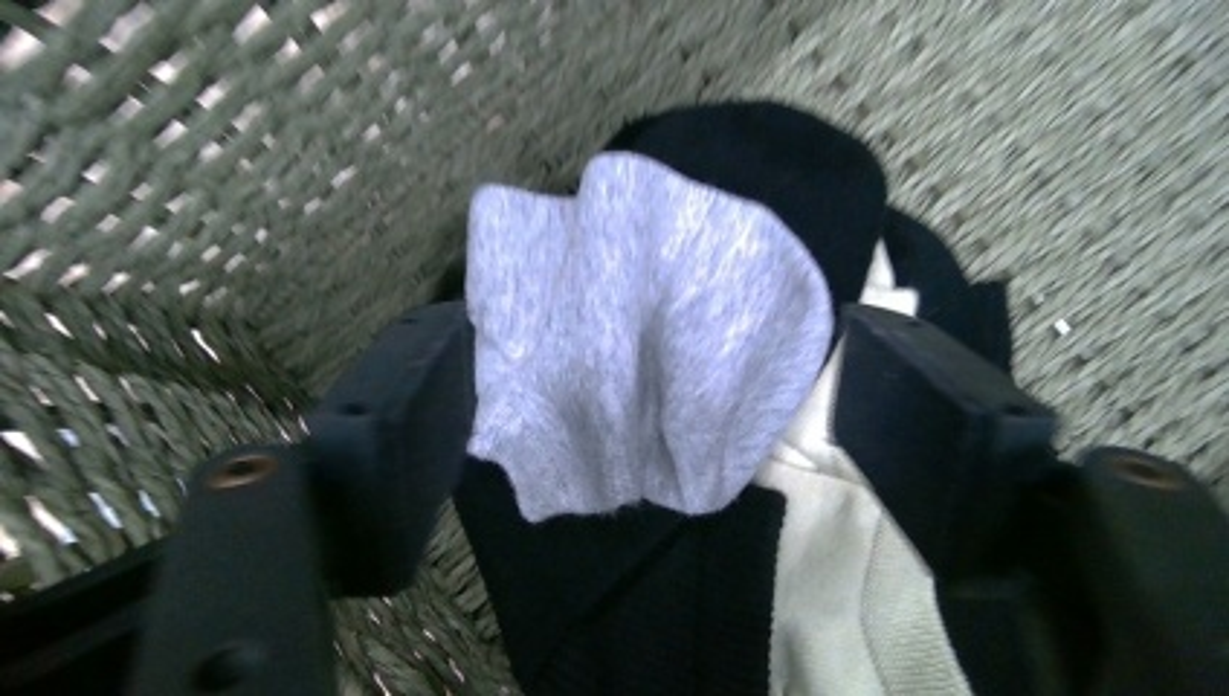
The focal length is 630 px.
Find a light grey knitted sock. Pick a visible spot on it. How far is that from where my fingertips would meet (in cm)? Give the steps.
Where the fingertips would meet: at (671, 384), depth ≈ 11.2 cm
Light grey knitted sock: at (647, 291), depth ≈ 13.9 cm
Forward = object depth - fingertip depth = 13.9 - 11.2 = 2.7 cm
Right of the fingertips ≈ -0.3 cm
Down from the fingertips ≈ -1.9 cm
Distance = √(forward² + right² + down²) = √(2.7² + (-0.3)² + (-1.9)²) = 3.3 cm
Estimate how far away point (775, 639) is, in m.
0.157
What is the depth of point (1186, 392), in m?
0.172
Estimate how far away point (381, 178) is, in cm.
17.7
